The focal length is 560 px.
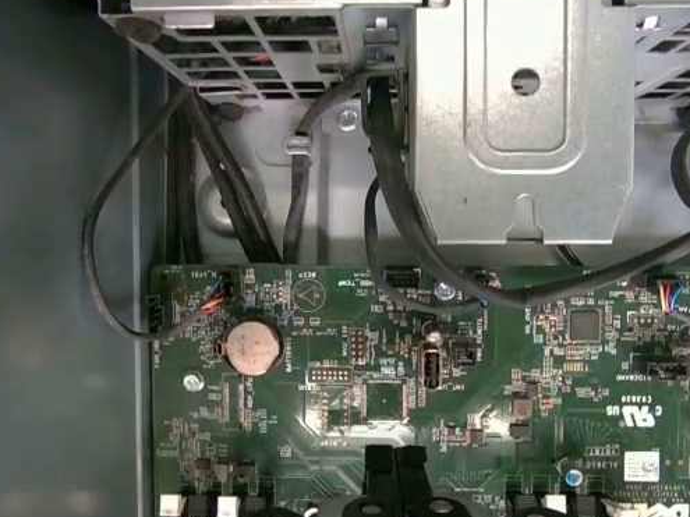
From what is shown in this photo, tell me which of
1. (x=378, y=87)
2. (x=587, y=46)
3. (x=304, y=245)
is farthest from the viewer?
(x=304, y=245)

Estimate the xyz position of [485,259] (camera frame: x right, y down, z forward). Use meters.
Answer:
(0.054, 0.001, 0.212)

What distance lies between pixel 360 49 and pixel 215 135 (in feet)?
0.266

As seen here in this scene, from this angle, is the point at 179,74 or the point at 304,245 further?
the point at 304,245

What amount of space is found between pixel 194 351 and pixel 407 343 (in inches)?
3.17

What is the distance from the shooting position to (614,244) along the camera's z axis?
21.3 centimetres

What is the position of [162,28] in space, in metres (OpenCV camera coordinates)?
(-0.045, -0.057, 0.138)

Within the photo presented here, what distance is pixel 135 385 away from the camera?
20.5 centimetres

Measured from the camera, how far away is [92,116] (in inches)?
6.83

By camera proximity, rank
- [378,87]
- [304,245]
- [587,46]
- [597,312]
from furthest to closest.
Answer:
[304,245]
[597,312]
[378,87]
[587,46]

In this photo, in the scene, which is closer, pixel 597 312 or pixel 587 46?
pixel 587 46

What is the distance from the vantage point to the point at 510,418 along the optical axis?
0.205m

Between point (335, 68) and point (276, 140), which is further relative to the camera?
point (276, 140)

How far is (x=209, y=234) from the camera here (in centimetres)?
22.5

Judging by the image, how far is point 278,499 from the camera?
211 millimetres

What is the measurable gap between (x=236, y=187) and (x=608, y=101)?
13.9 centimetres

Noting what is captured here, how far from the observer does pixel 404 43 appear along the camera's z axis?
0.134m

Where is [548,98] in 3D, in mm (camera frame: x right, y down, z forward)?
(45, -35, 119)

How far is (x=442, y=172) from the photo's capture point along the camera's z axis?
0.398ft

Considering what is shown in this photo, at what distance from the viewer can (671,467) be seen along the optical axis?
201 mm

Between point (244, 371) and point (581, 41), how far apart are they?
15.2 cm

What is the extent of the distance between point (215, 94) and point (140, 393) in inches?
4.46

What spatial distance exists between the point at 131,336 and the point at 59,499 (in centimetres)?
5.1
